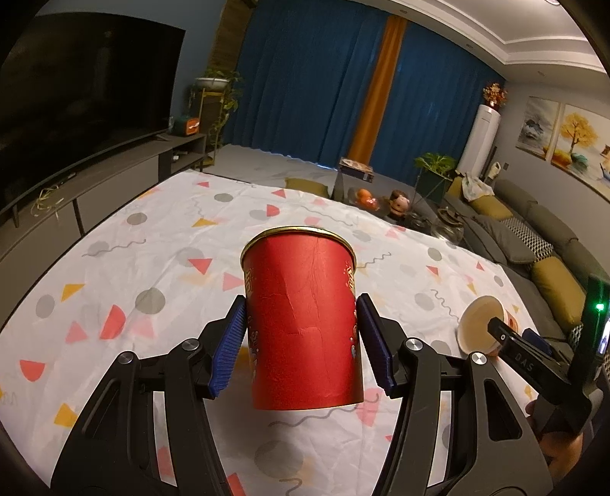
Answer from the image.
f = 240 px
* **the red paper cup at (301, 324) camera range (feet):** 0.3
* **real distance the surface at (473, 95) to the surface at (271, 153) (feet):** 9.7
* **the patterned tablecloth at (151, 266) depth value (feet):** 0.7
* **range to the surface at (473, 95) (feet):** 6.6
